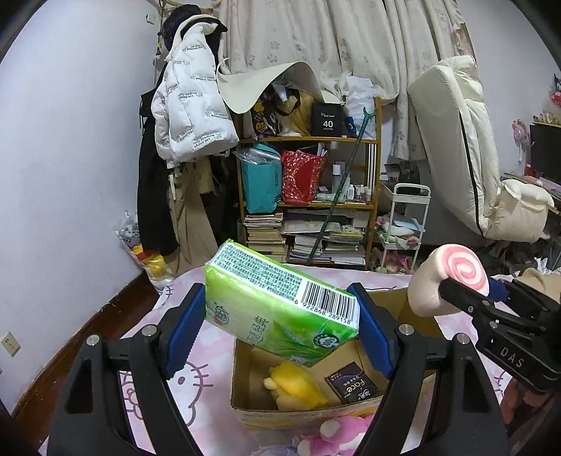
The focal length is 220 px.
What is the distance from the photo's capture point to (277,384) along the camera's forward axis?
179 millimetres

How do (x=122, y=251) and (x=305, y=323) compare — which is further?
(x=122, y=251)

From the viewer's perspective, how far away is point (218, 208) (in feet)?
3.736

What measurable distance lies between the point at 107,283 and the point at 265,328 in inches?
46.53

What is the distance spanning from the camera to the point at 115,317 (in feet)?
2.792

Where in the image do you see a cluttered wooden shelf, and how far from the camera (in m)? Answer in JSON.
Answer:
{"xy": [377, 147], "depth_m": 0.884}

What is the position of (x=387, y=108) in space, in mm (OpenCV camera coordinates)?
(637, -701, 1000)

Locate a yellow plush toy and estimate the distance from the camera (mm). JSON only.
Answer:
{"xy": [294, 386], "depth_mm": 174}

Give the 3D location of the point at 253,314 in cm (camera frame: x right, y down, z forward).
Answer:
(-1.1, 3.9, 9.2)

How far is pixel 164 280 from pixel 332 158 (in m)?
1.179

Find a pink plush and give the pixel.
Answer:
[333,435]

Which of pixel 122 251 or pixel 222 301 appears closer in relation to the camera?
pixel 222 301

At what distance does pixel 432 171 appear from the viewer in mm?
914

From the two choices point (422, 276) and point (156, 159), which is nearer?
point (422, 276)

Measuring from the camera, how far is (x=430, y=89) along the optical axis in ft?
1.990

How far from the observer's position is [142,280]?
3.569 feet

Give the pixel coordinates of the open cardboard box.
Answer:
[242,378]

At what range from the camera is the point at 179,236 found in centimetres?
102.6

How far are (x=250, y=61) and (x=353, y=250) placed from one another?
4.081 ft

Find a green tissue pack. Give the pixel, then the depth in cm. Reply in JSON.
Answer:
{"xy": [280, 309], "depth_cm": 8.7}

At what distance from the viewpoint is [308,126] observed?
3.201ft

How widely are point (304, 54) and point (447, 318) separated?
1.449m
